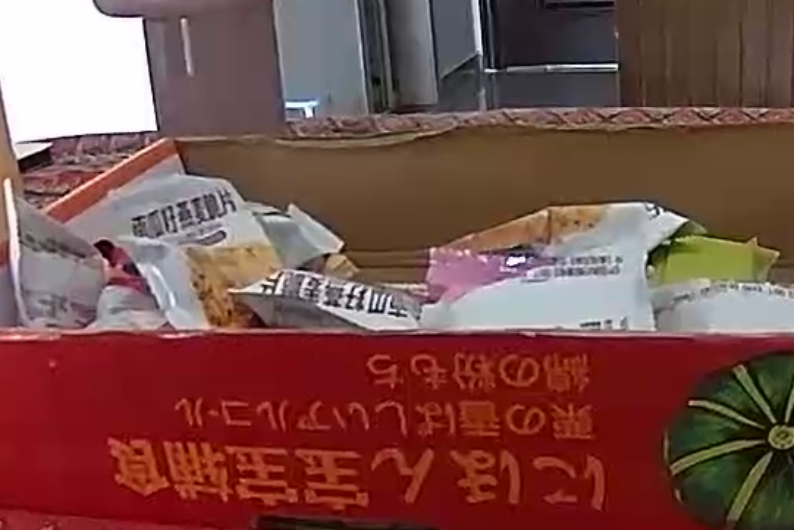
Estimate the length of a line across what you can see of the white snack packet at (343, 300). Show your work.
Real size: about 5.9 cm
Edge pixels: (236, 297), (424, 303)
Size in the image = sqrt((424 - 236)^2 + (303 - 297)^2) = 188 px
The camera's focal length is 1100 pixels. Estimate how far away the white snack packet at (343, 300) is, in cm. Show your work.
Depth = focal length * real size / size in the image = 1100 * 5.9 / 188 = 34.5 cm
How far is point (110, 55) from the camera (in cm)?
285.6
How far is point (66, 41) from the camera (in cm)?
284.3
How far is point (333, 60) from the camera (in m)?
3.386
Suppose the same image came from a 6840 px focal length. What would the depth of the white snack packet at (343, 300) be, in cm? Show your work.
Depth = focal length * real size / size in the image = 6840 * 5.9 / 188 = 214.7 cm
